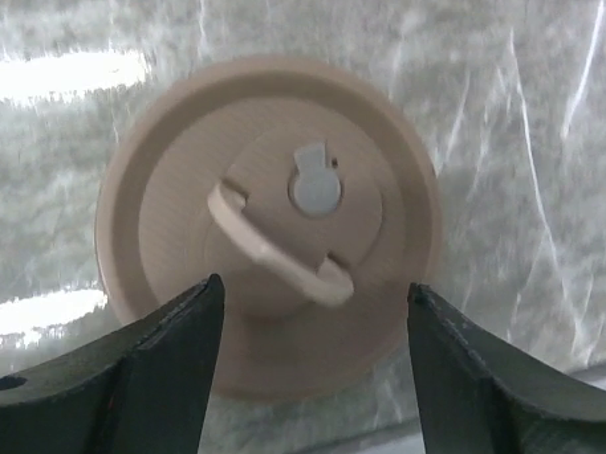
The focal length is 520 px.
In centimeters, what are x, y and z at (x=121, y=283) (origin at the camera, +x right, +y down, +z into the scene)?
(-5.6, 1.8, 16.3)

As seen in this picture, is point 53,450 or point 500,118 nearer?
point 53,450

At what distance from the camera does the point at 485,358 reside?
0.09 meters

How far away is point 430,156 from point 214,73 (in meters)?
0.09

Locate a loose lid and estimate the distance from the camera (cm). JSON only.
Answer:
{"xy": [268, 215], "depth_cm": 17.1}

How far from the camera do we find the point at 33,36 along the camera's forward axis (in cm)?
16.6

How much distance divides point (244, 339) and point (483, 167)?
11.4cm

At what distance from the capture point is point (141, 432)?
9.2cm

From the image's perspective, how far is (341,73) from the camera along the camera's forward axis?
6.68 inches

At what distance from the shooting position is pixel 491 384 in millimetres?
75

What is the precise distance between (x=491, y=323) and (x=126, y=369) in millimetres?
167

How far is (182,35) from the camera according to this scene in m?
0.17

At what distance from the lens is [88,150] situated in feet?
0.57

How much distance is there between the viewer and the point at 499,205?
20.6cm

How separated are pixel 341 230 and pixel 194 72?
0.07m

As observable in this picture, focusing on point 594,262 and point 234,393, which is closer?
point 234,393

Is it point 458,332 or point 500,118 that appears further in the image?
point 500,118

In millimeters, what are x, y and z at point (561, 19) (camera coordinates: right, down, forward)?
(104, -84, 203)
